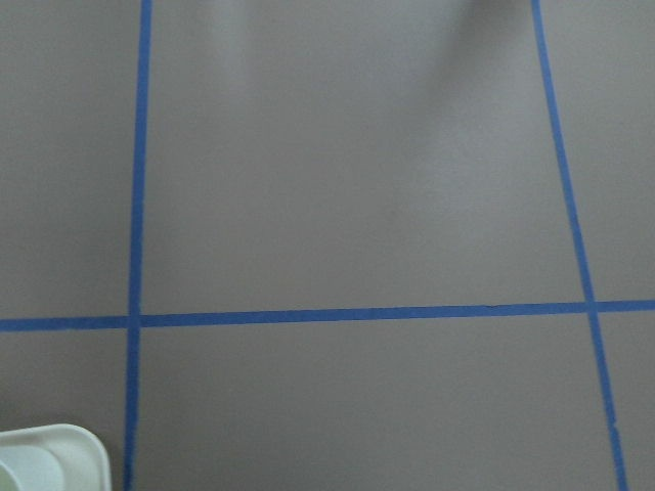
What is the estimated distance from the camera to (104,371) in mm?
380

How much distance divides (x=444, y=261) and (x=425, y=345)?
0.076 meters

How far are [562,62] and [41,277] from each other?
53.0cm

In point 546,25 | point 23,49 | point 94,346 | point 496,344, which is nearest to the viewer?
point 94,346

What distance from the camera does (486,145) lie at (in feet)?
1.494

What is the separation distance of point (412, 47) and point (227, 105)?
0.634 ft

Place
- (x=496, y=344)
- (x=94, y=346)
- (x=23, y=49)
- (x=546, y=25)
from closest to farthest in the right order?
(x=94, y=346), (x=496, y=344), (x=23, y=49), (x=546, y=25)

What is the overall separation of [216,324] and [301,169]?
157mm

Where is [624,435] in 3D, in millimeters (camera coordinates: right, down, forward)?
(251, 158, 401)

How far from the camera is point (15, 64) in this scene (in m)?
0.435

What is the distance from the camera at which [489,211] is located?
439mm

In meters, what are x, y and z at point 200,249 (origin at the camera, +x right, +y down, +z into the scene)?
(-0.110, 0.001, 0.410)

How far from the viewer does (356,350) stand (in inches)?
15.76

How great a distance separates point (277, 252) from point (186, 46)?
220 millimetres

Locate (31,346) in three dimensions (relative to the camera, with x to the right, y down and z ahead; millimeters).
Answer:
(-238, 79, 380)

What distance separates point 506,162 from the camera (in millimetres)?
453

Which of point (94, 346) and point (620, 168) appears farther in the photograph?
point (620, 168)

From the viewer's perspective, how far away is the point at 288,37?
1.527 feet

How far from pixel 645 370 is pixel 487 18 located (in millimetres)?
371

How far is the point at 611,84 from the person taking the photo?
48.4 centimetres

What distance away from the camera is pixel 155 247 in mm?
407

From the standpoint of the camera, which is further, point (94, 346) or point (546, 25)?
point (546, 25)
